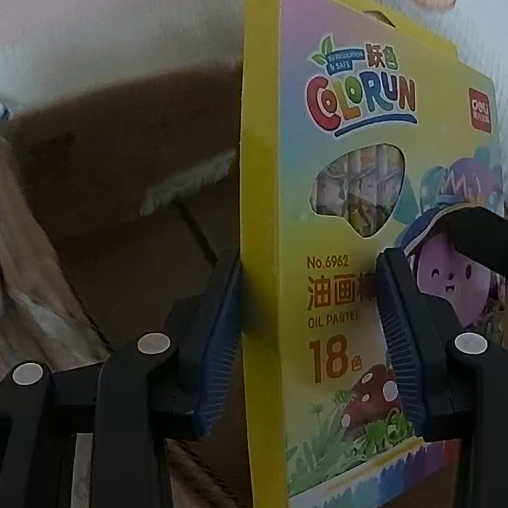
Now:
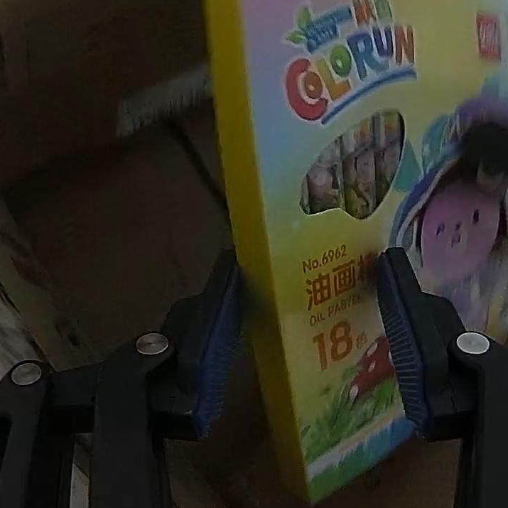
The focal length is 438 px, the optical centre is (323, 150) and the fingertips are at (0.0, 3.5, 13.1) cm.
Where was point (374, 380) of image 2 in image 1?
[367, 415]
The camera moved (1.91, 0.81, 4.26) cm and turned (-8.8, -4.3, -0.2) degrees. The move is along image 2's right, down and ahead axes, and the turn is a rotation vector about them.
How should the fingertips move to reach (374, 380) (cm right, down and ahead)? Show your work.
In image 1: (367, 415)
Lens distortion: too large to triangulate
Estimated depth ~ 13.0 cm
Right of the camera ~ 1.7 cm
Down from the camera ~ 7.6 cm
From the fingertips = (right, down, depth) - fingertips = (1.7, 7.6, 13.0) - (0.0, 3.5, 13.1) = (1.7, 4.1, -0.1) cm
Between the fingers? no
